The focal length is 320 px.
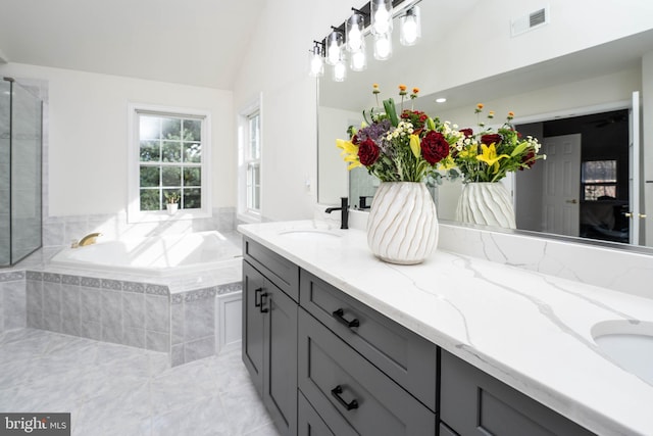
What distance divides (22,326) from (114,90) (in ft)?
8.03

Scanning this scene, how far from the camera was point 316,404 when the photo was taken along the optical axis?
1059mm

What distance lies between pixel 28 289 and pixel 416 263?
9.79 ft

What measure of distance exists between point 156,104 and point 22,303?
2338mm

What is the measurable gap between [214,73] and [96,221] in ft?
6.94

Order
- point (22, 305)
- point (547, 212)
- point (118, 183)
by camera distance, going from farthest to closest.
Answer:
1. point (118, 183)
2. point (22, 305)
3. point (547, 212)

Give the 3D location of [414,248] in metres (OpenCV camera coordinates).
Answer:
(0.28, 0.10, 1.02)

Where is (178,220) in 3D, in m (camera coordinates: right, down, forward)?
(-1.79, 0.02, 3.87)

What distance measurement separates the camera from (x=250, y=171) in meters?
3.84

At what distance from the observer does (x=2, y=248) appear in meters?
2.63

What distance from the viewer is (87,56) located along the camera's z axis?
321cm

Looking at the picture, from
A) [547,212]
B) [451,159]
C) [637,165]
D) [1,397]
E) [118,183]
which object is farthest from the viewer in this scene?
[118,183]

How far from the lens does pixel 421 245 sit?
1.03 metres

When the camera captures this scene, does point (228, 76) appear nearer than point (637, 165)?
No

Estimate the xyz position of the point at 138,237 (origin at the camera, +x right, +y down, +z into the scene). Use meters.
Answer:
(-2.14, 0.22, 3.64)

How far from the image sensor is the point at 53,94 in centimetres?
326

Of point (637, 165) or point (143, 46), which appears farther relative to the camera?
point (143, 46)

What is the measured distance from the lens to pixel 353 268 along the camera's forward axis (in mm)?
1006

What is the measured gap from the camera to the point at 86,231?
344 centimetres

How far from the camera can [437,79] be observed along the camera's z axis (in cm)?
126

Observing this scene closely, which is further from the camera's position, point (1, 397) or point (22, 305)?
point (22, 305)

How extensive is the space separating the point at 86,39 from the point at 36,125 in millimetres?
971

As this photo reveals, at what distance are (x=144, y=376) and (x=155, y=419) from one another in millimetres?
434
